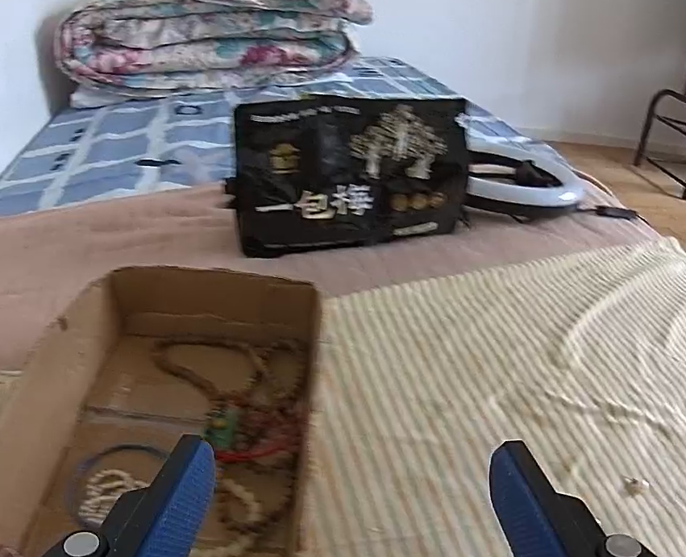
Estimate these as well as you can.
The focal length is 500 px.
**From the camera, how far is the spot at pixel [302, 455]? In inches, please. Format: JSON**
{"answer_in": 9.2}

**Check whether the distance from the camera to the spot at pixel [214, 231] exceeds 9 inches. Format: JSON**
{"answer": true}

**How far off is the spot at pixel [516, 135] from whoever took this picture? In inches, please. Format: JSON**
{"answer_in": 36.5}

